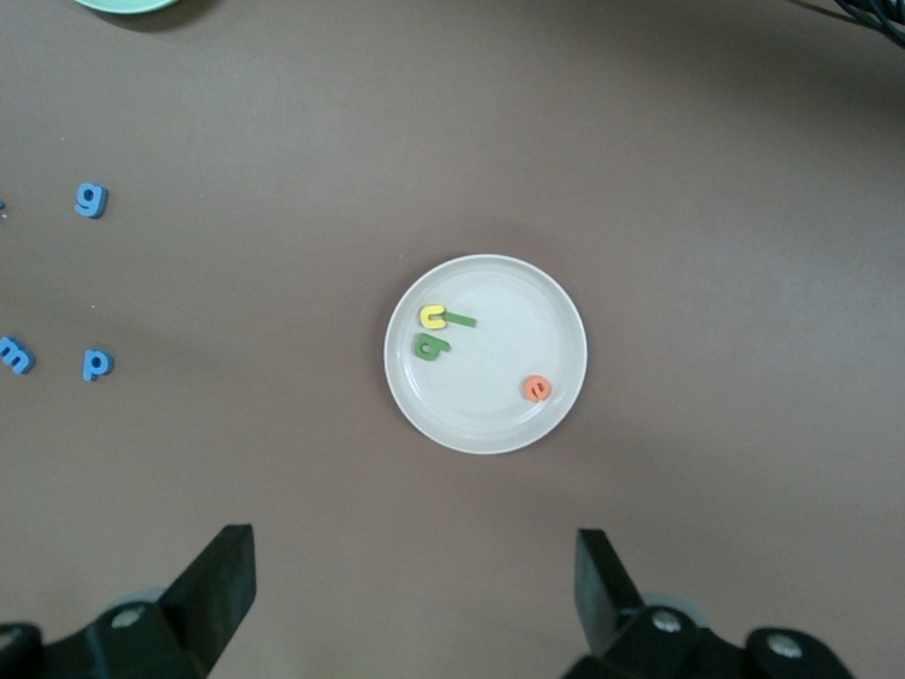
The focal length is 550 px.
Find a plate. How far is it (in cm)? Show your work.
Pixel: (460, 395)
Endpoints: (385, 354), (586, 354)
Size in the image = 586 - 385 = 201 px
Actual size ~ 19.7 cm
Depth = focal length * actual size / size in the image = 550 * 19.7 / 201 = 53.9 cm
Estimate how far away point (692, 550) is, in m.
0.581
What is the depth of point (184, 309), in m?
0.563
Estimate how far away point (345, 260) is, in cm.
55.0
